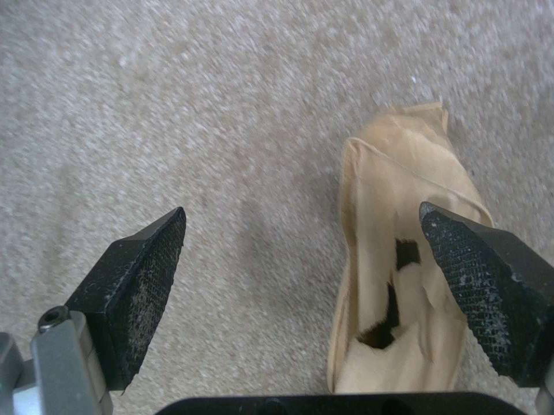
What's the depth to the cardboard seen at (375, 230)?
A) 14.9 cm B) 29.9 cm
A
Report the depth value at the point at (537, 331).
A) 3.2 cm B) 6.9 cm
B
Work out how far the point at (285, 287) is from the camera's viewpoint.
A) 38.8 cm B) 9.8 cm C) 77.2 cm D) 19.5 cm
D
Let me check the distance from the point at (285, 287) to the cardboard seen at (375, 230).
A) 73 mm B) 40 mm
A
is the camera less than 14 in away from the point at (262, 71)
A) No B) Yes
B
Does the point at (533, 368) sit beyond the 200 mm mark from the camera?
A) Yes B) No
B
